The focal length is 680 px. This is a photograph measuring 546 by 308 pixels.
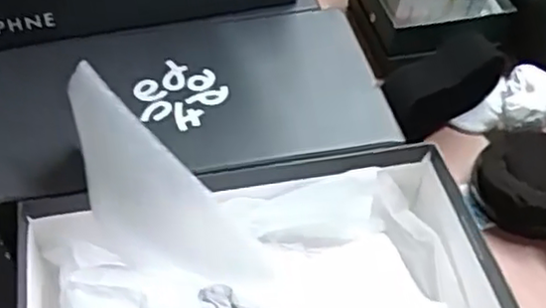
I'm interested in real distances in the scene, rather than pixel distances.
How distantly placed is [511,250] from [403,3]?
0.24 meters

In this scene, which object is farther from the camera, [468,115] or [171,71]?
[468,115]

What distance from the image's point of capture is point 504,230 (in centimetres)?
56.3

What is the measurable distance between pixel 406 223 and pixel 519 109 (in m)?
0.16

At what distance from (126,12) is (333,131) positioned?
0.651ft

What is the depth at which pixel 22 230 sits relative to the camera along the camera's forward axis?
17.83 inches

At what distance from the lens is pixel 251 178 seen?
0.48m

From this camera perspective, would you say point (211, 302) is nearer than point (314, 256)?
Yes

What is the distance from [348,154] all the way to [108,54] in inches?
8.10

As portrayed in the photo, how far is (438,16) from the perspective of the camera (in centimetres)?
65.2

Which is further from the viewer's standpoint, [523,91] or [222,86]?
[523,91]

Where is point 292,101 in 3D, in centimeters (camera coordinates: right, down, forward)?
(1.4, -3.8, 51.0)

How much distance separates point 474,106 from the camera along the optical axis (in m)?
0.64

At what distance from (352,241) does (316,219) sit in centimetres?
3.2

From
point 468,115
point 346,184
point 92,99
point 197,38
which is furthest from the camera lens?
point 468,115

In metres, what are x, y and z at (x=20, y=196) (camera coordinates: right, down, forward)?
(-0.169, 0.028, 0.442)

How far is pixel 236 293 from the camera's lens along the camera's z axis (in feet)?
1.41

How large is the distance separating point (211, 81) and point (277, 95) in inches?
2.04

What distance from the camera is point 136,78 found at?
515 millimetres

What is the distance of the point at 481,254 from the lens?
43.8 cm

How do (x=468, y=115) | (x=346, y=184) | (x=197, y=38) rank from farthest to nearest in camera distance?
1. (x=468, y=115)
2. (x=197, y=38)
3. (x=346, y=184)

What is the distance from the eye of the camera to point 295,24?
0.58 metres

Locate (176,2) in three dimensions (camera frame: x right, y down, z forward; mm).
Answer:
(-78, -122, 552)
